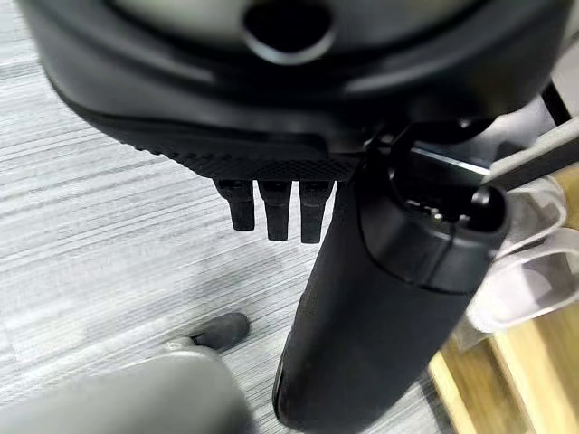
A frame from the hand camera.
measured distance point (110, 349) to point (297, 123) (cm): 61.3
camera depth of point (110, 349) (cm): 49.7
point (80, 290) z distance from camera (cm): 50.0
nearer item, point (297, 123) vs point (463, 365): point (297, 123)
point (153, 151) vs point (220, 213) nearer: point (153, 151)
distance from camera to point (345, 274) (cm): 6.0
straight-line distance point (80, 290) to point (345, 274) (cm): 61.5
